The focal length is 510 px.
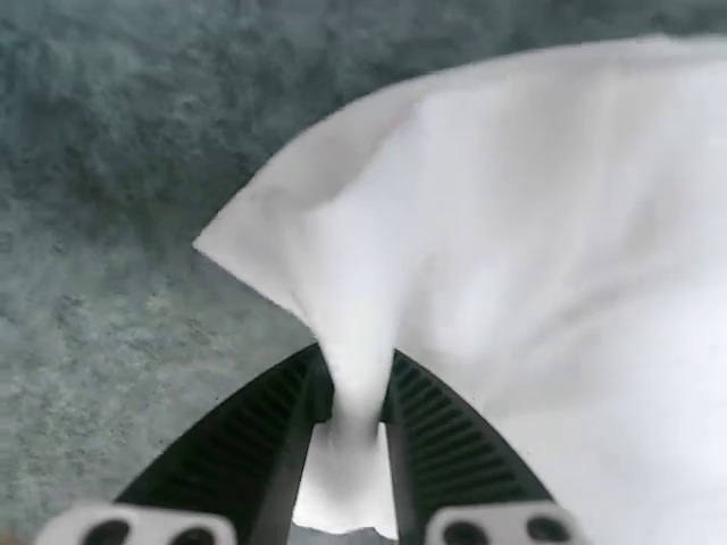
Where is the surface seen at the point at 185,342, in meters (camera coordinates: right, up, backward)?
(-0.050, -0.018, -0.136)

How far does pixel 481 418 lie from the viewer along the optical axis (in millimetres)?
103

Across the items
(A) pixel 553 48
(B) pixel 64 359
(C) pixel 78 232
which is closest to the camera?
(A) pixel 553 48

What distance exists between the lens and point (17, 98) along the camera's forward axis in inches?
4.08

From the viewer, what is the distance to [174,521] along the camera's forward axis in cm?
7.3

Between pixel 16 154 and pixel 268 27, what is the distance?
6.3 cm

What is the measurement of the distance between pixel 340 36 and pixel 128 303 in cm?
8.4

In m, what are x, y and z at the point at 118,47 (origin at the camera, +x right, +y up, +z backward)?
(-0.049, 0.043, -0.098)

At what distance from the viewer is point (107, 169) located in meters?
0.112

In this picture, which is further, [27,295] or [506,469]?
[27,295]

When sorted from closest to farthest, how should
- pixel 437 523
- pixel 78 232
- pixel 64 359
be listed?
pixel 437 523 < pixel 78 232 < pixel 64 359

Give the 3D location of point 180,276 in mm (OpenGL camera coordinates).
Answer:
(-48, -1, -126)

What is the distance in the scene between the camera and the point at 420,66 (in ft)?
0.326

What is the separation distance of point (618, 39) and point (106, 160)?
0.349ft

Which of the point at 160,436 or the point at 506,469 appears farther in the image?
the point at 160,436

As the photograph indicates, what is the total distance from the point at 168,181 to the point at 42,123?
0.027 m

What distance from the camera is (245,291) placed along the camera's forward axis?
0.128 m

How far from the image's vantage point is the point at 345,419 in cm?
12.4

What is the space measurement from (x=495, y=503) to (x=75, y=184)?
0.353 ft

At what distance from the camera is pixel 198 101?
10.3 cm

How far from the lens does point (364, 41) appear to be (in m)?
0.097

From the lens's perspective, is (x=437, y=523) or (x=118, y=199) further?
(x=118, y=199)

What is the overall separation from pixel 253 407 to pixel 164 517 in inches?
1.25
